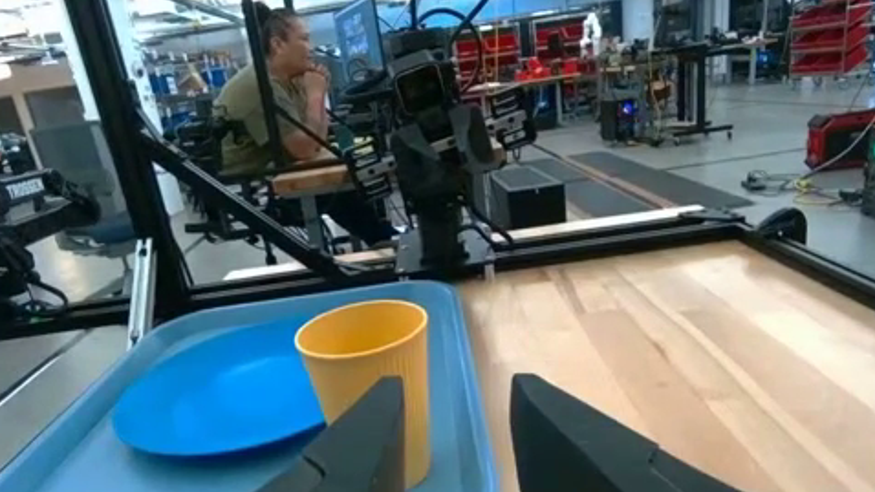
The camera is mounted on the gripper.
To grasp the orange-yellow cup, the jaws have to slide left.
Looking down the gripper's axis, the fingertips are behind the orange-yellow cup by 0.204 m.
